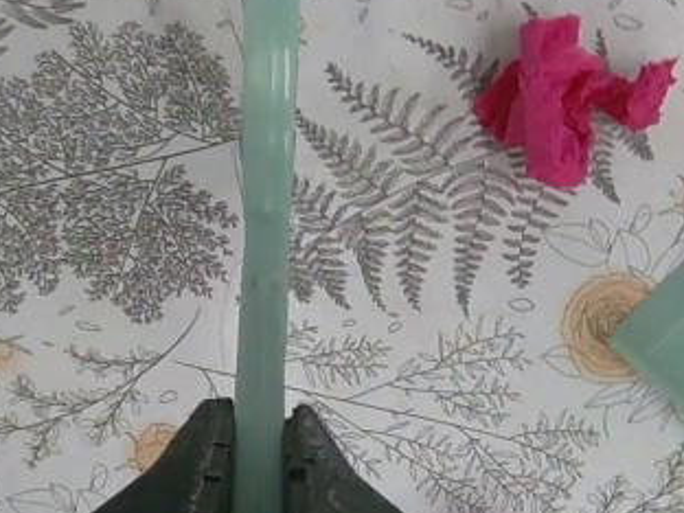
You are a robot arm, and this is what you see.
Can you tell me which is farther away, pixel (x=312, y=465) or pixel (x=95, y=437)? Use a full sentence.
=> Between pixel (x=95, y=437) and pixel (x=312, y=465), the one that lies farther from the camera is pixel (x=95, y=437).
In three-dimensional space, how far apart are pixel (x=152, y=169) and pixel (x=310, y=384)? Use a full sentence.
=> The Euclidean distance from pixel (x=152, y=169) to pixel (x=310, y=384) measures 9.6 cm.
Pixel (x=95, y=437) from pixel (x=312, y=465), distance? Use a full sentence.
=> The straight-line distance between pixel (x=95, y=437) and pixel (x=312, y=465) is 21.8 cm.
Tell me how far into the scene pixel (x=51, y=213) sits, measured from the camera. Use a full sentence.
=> The depth at pixel (x=51, y=213) is 30.2 cm.
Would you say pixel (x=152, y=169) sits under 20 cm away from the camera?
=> No
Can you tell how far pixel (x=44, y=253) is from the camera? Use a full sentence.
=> As far as I can tell, pixel (x=44, y=253) is 30.2 cm from the camera.
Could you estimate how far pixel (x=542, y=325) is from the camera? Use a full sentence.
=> The picture puts pixel (x=542, y=325) at a depth of 31.7 cm.
